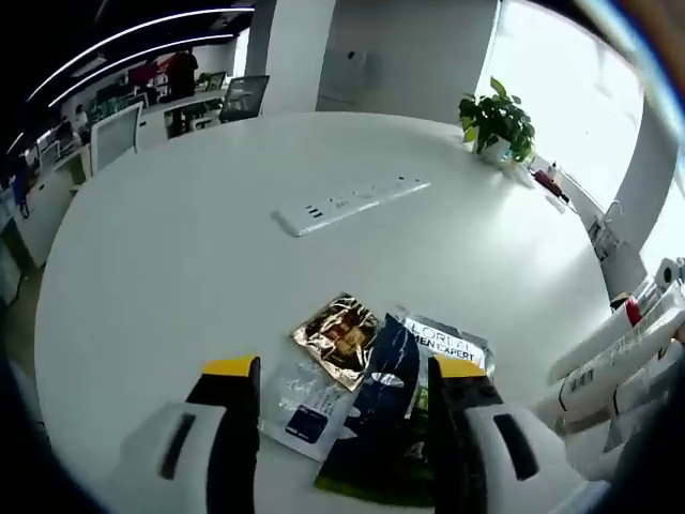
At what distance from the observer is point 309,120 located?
24.55 inches

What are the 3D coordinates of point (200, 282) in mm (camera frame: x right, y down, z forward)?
(-135, 23, 177)

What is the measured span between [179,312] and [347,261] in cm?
16.8

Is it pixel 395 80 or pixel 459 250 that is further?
pixel 395 80

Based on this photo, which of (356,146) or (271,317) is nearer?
(271,317)

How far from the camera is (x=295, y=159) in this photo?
1.257 feet

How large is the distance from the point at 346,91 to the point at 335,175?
3.072 meters

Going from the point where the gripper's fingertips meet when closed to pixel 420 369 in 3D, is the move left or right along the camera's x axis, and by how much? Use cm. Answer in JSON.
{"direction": "right", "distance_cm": 5.9}

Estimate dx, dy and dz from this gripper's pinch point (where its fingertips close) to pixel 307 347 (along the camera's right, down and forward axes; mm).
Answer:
(-26, 16, 31)

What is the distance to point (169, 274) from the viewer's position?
0.174 meters

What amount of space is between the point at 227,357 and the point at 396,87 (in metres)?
2.963

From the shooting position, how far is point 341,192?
0.317 meters

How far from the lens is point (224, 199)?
268 mm

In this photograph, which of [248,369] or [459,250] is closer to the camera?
[248,369]

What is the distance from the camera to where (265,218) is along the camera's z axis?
25.0 cm

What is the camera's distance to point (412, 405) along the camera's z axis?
133 millimetres

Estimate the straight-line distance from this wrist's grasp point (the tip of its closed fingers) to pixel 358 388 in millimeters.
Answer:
45

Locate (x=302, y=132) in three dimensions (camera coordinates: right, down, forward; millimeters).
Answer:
(-115, -323, 515)

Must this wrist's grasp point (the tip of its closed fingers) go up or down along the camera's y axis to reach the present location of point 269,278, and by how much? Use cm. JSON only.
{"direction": "up", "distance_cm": 3.1}

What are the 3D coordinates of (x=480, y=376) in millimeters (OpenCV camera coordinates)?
(59, 53, 78)

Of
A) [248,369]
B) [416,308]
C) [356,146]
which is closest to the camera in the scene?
[248,369]

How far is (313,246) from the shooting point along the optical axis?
0.230 metres

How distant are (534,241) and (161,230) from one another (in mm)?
632

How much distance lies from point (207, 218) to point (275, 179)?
0.126 metres

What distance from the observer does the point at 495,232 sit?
1.056 ft

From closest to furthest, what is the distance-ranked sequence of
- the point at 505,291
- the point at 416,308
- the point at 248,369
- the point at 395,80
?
the point at 248,369, the point at 416,308, the point at 505,291, the point at 395,80

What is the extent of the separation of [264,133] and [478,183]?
0.559 metres
